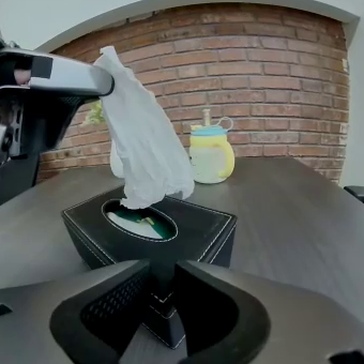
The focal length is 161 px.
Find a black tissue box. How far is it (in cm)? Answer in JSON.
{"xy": [202, 225], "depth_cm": 16.0}
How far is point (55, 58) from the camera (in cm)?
9.8
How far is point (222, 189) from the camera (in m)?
0.431
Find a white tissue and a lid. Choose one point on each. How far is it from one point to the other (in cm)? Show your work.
White tissue: pixel (142, 143), depth ~ 15.1 cm
Lid: pixel (208, 130), depth ~ 42.4 cm
Offset across the image ~ 17.5 cm
Depth offset = 42.4 - 15.1 = 27.3 cm
Distance = sqrt(offset across the image**2 + depth offset**2) = sqrt(17.5**2 + 27.3**2) = 32.4 cm
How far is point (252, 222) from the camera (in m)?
0.291
